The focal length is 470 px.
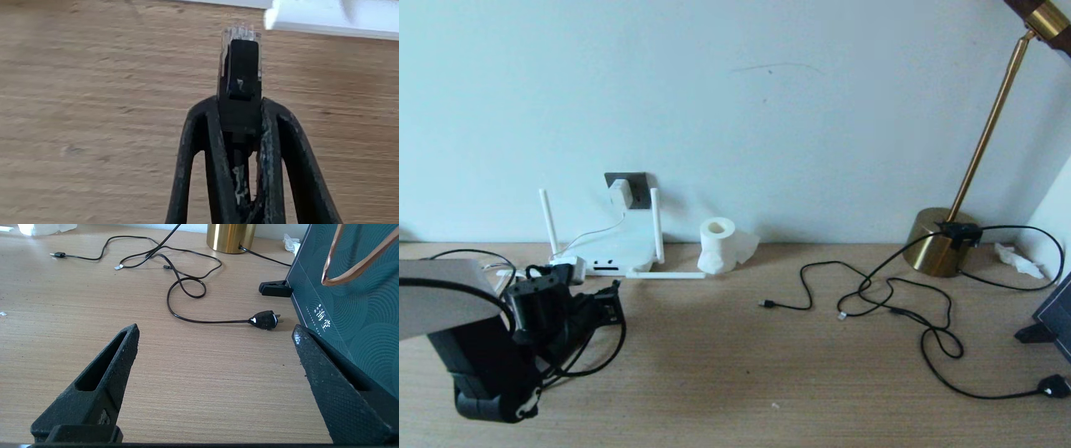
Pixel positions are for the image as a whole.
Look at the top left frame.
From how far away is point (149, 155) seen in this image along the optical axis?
143mm

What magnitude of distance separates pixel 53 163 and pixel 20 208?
1.6 cm

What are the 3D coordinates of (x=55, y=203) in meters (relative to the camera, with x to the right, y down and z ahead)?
(-0.042, 0.027, 0.134)

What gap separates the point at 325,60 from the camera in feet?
0.56

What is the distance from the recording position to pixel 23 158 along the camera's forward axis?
0.14 metres

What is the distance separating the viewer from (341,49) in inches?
6.79

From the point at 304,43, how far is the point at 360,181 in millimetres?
55

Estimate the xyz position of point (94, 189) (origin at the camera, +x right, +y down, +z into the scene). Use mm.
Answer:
(-31, 23, 137)

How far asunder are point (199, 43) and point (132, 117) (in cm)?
3.8

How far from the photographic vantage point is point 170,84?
0.15 meters

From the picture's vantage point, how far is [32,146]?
0.462 ft

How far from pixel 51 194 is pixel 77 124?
2.3 centimetres

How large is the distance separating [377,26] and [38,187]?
117 millimetres

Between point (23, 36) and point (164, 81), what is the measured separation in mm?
50

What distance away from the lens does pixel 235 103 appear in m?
0.12

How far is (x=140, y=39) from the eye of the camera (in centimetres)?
16.4

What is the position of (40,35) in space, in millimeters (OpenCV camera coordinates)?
(-54, -26, 160)

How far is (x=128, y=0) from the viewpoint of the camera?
172mm
